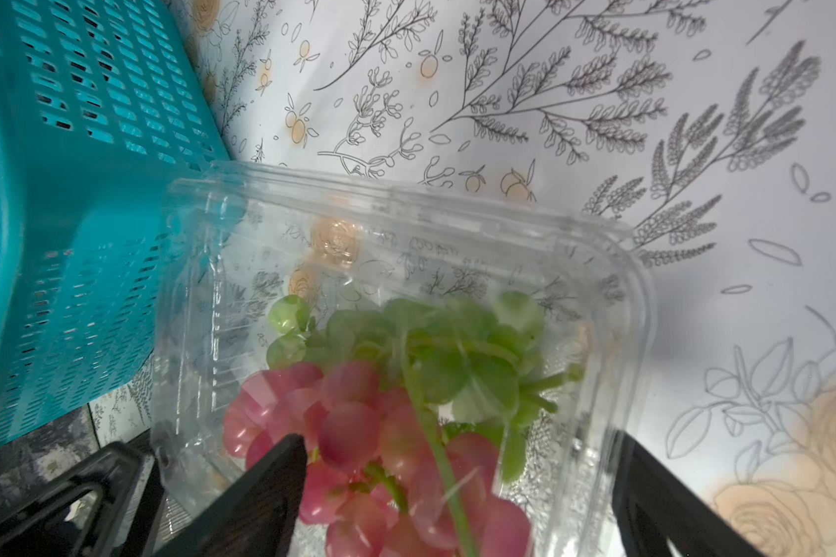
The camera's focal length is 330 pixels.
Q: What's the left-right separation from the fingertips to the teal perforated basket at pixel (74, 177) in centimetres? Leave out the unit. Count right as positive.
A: -15.5
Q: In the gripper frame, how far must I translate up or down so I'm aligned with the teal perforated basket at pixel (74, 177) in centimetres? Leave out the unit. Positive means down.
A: -5.6
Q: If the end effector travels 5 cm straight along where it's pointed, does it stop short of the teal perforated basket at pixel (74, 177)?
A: Yes
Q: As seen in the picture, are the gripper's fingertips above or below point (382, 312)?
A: Below
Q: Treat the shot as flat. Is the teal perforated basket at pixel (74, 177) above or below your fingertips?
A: Above
